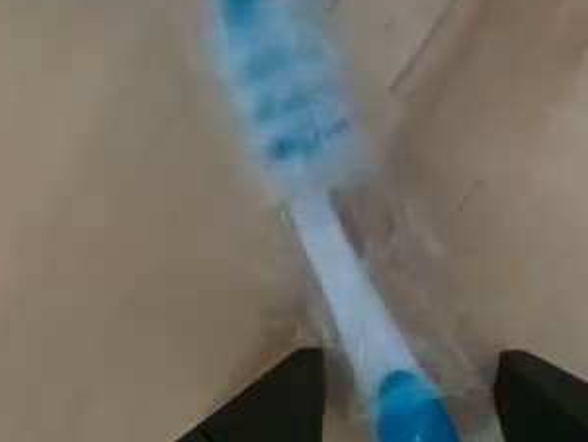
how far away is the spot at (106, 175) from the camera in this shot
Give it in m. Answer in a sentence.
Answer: From where the picture was taken, the spot at (106, 175) is about 0.11 metres away.
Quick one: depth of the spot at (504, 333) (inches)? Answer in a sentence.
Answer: Measured from the camera, the spot at (504, 333) is 4 inches away.
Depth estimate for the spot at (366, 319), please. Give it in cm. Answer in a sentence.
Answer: The spot at (366, 319) appears at a camera distance of 10 centimetres.
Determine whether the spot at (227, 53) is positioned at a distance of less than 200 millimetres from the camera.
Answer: yes
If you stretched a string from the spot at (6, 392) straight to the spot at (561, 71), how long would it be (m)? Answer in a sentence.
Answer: The spot at (6, 392) and the spot at (561, 71) are 0.10 metres apart.
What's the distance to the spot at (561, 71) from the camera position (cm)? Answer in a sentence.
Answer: The distance from the camera to the spot at (561, 71) is 10 centimetres.
